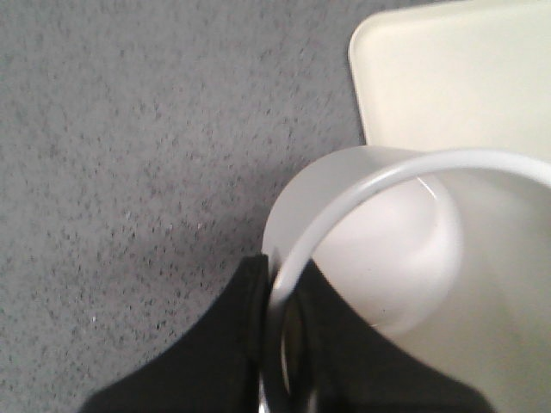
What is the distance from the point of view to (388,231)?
0.19 metres

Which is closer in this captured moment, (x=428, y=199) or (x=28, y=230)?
(x=428, y=199)

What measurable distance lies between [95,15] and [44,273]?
23.0 centimetres

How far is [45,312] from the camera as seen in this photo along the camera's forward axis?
319mm

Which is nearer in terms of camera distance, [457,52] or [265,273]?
[265,273]

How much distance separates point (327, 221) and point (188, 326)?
25.0 cm

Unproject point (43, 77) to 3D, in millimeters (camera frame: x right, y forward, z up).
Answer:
(-203, 371, 95)

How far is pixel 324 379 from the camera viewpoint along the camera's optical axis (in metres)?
0.07

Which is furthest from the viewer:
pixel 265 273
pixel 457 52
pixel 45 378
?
pixel 457 52

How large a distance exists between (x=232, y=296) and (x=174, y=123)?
0.29m

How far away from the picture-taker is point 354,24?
380 millimetres

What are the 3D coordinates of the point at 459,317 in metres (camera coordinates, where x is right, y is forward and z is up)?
(0.074, 0.173, -0.053)

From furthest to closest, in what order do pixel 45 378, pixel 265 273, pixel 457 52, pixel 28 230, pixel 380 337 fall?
pixel 457 52
pixel 28 230
pixel 45 378
pixel 265 273
pixel 380 337

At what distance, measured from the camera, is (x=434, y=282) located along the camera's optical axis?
187 mm

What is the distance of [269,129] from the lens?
0.36 meters

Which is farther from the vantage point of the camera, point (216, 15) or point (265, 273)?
point (216, 15)

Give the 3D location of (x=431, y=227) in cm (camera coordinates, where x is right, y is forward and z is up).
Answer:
(6.9, 18.8, -1.8)

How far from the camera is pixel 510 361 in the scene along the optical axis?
0.482 ft

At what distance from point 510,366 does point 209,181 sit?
0.818 ft

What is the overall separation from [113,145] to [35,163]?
64mm

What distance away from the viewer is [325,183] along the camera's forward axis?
0.17m

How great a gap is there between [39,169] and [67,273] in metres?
0.09

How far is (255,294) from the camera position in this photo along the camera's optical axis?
0.10m
